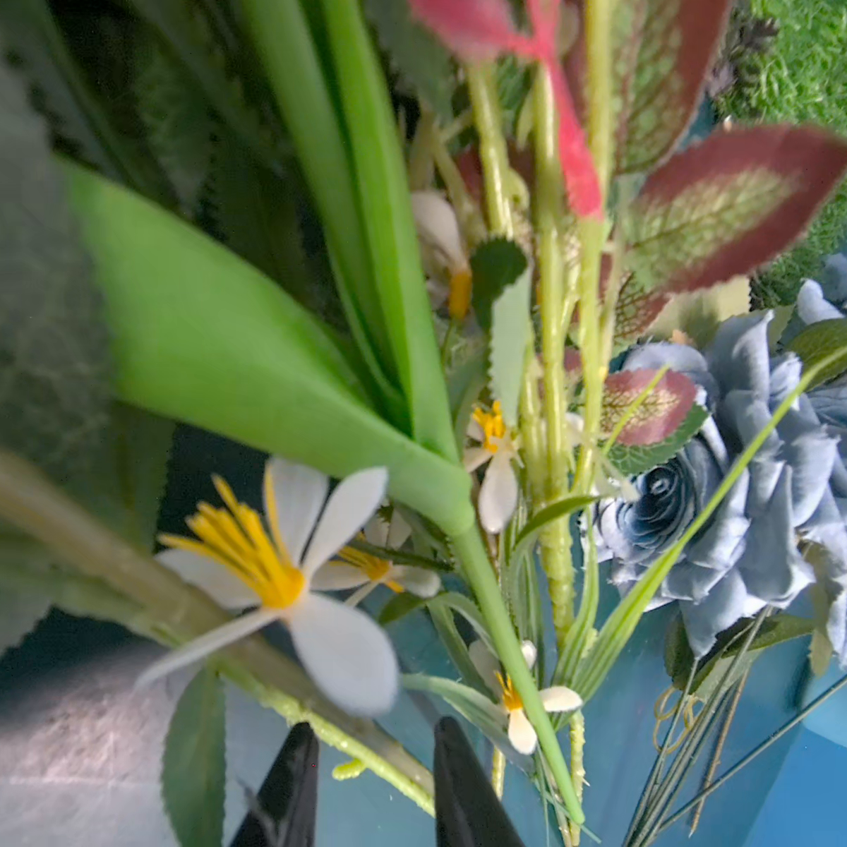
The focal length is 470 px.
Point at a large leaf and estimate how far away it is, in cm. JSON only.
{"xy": [733, 195], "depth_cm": 6.6}
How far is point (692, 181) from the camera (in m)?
0.068
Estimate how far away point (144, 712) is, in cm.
9.8
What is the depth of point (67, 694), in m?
0.089
